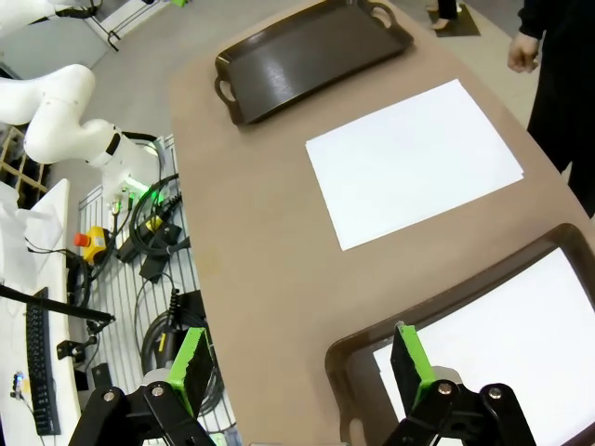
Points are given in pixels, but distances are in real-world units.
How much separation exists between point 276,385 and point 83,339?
2.239ft

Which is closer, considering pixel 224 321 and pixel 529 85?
pixel 224 321

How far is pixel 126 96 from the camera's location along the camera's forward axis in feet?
8.764

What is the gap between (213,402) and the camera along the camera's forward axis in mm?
602

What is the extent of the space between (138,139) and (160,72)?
2188 millimetres

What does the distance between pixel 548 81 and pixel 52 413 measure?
1.472 meters

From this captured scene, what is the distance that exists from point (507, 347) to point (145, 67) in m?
3.484

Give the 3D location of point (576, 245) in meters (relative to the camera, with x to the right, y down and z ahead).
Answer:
(0.372, 0.016, 0.342)

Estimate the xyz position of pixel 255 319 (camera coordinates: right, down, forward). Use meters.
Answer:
(-0.067, 0.127, 0.485)

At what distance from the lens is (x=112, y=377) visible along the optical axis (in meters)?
0.710

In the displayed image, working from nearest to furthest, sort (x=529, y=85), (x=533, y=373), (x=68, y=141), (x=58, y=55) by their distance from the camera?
1. (x=533, y=373)
2. (x=68, y=141)
3. (x=529, y=85)
4. (x=58, y=55)

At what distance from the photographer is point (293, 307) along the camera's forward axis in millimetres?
473

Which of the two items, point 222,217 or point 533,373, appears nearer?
point 533,373

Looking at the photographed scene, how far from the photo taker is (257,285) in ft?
1.654

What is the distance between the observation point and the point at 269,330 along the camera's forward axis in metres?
0.472

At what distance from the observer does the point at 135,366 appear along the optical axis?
69.6 cm

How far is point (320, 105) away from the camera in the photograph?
23.27 inches

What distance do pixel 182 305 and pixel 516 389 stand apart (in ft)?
2.119

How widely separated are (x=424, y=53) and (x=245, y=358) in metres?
0.631

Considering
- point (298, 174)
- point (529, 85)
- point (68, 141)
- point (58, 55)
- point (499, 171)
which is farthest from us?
point (58, 55)

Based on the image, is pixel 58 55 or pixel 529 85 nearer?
pixel 529 85

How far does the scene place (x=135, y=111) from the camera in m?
2.496

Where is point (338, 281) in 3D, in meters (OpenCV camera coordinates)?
(0.054, 0.066, 0.464)
